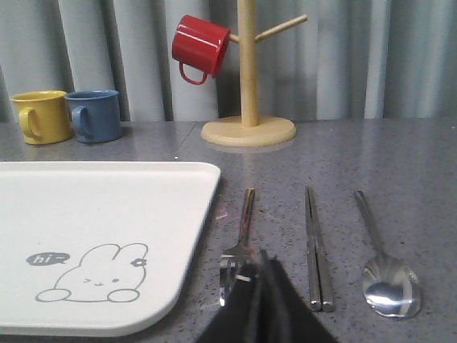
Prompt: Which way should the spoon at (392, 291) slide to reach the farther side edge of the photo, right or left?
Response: left

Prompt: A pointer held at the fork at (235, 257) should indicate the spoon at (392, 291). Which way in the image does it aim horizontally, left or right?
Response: right

